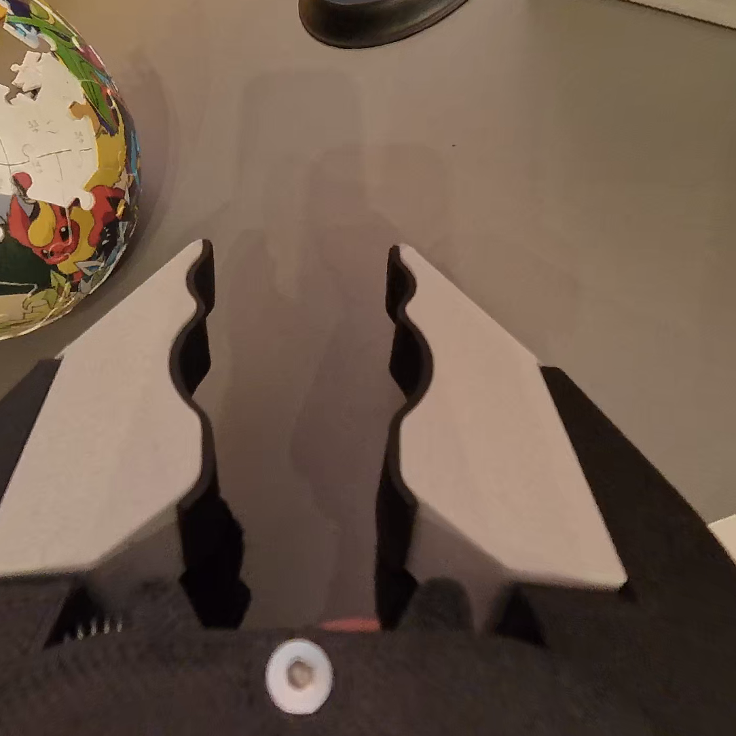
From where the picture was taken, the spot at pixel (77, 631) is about 6 cm away.
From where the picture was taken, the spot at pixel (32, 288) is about 16 cm away.
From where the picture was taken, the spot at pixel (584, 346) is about 15 cm away.
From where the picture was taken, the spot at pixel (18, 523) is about 6 cm away.
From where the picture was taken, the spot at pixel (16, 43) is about 32 cm away.
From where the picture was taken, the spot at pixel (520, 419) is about 9 cm away.
